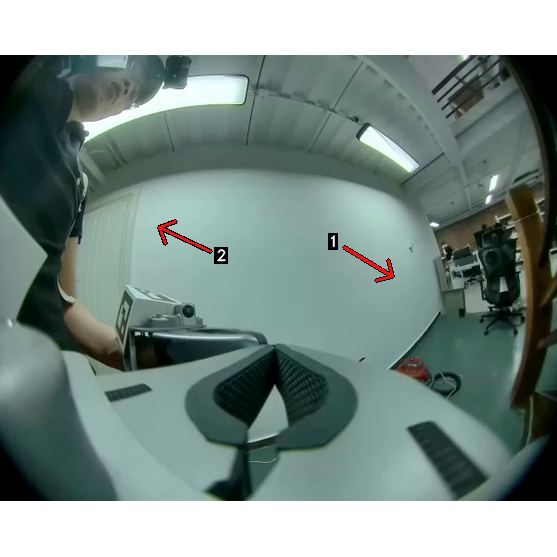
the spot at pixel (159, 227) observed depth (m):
0.7
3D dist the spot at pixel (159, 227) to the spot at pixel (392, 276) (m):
2.2
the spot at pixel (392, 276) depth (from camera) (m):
1.3
